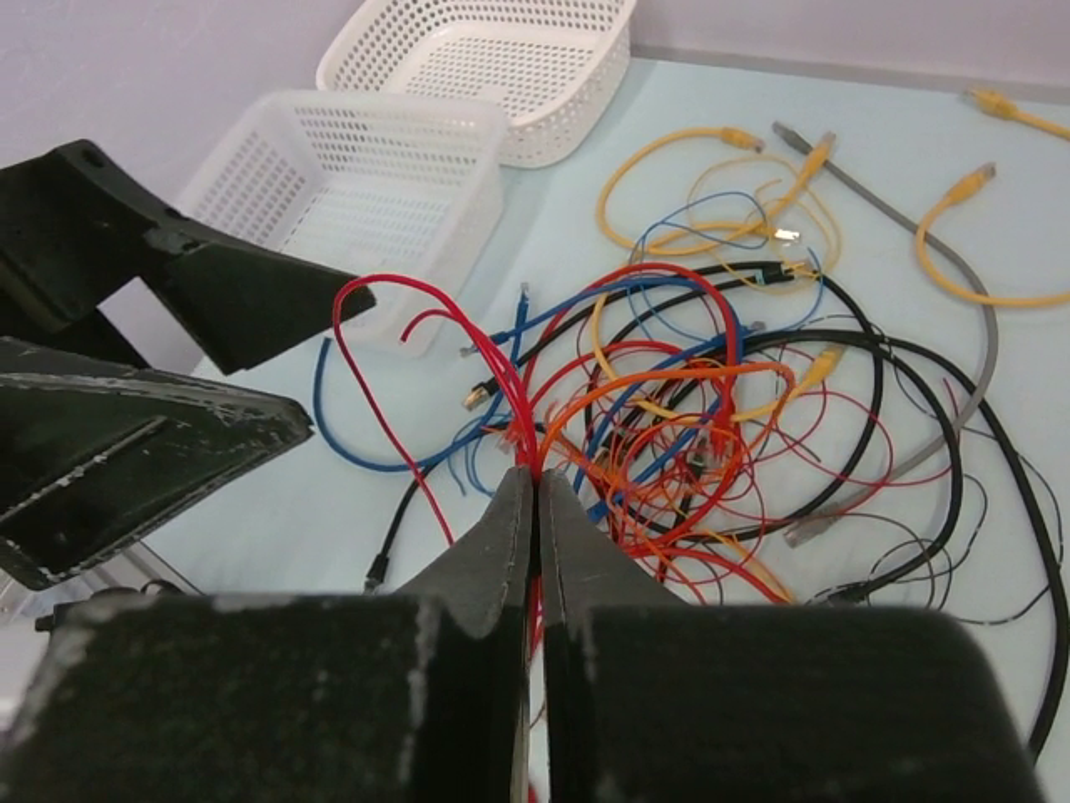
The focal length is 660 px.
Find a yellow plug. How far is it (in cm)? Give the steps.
Location: (990, 101)
Edges: (966, 94), (1017, 111)
Size in the image = sqrt((1017 - 966)^2 + (111 - 94)^2) = 54 px
Physical size ≈ 4.3 cm
Depth = focal length * physical size / size in the image = 660 * 4.3 / 54 = 52.6 cm
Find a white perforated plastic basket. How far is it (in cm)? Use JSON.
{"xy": [547, 59], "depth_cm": 75.4}
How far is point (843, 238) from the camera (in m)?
0.541
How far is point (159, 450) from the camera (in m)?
0.172
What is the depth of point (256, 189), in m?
0.739
